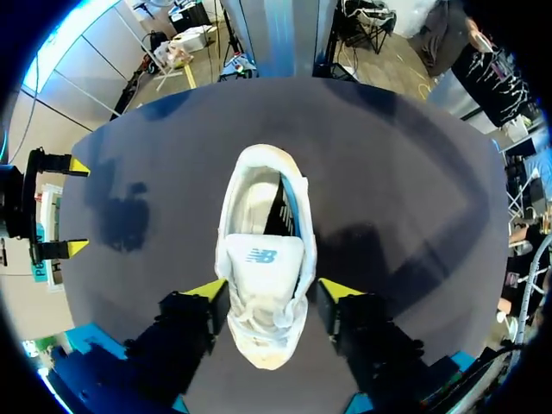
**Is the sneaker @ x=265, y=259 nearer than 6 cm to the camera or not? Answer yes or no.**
No.

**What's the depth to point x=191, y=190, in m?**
Somewhere near 0.275 m.

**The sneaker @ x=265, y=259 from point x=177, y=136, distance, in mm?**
About 291 mm, straight-line.

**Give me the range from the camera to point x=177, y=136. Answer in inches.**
Its depth is about 11.5 in.

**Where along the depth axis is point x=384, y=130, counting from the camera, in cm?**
That's 25.8 cm.

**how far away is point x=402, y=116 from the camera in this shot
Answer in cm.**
Its depth is about 25.8 cm.

